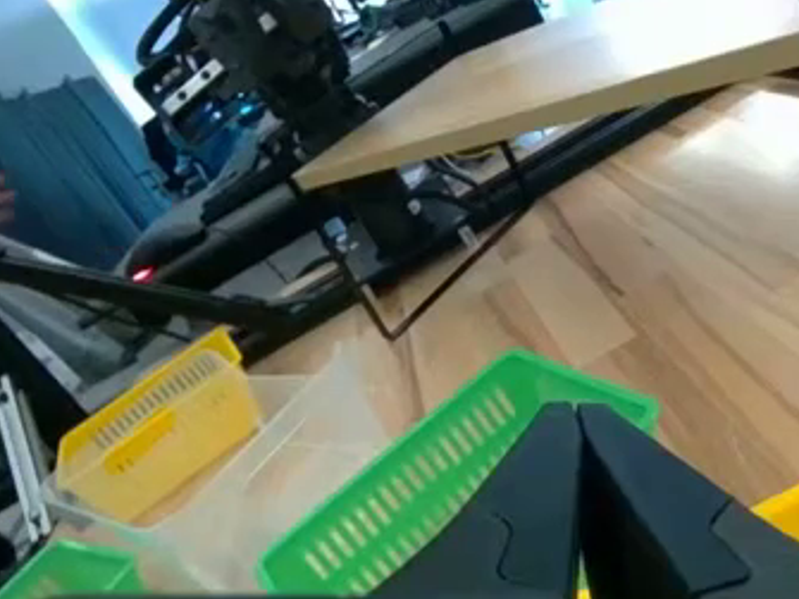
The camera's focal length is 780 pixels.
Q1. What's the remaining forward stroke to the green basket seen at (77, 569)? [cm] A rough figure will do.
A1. 26 centimetres

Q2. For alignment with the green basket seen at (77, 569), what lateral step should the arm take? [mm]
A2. 257 millimetres left

